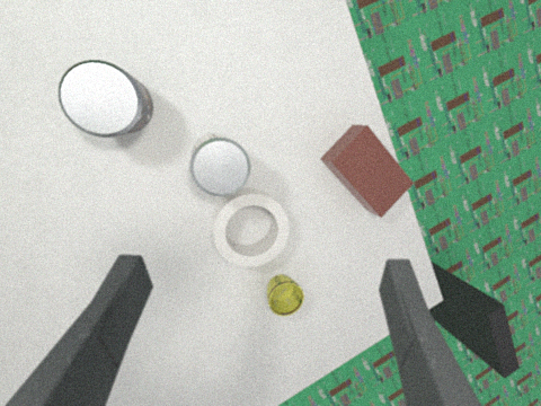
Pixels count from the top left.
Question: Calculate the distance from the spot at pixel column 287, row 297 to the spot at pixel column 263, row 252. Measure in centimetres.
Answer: 11.7

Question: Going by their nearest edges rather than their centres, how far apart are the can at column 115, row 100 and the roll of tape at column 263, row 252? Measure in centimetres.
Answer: 14.1

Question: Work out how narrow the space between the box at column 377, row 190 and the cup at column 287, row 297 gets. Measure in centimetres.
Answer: 16.7

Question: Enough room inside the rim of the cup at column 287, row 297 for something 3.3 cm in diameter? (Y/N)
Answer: Y.

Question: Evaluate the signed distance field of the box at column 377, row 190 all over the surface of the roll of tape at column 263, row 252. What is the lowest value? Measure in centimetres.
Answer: 9.7

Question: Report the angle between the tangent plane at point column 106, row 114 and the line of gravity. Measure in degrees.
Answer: 90

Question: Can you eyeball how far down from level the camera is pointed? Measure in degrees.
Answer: 72

